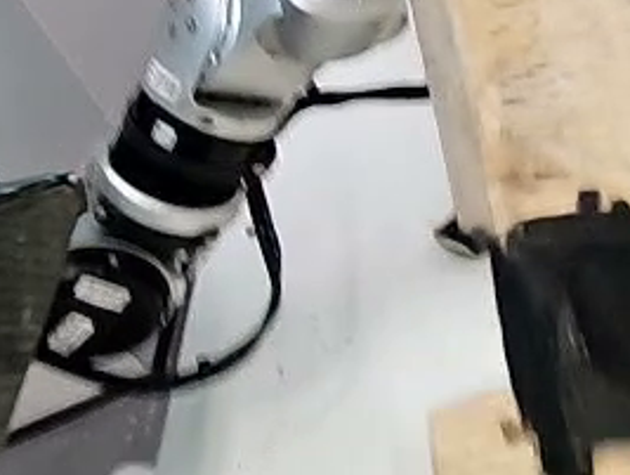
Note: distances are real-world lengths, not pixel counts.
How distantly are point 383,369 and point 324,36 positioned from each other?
8.32 inches

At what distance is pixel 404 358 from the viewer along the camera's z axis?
404 millimetres

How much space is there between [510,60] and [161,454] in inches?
15.62

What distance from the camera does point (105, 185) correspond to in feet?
1.077

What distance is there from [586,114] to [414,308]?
35.3cm

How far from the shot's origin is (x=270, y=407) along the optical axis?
1.397 feet

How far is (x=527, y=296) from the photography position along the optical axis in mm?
80

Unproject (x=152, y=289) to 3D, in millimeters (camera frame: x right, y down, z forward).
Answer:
(-72, 22, 339)

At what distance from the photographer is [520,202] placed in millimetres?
81

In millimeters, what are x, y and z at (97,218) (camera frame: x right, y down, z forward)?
(-94, -9, 335)

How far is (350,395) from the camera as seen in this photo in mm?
402

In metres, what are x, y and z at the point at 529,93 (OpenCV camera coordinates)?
(0.026, -0.018, 0.084)

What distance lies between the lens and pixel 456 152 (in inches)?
3.76

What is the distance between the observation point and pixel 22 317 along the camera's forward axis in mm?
91

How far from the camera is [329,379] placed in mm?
419
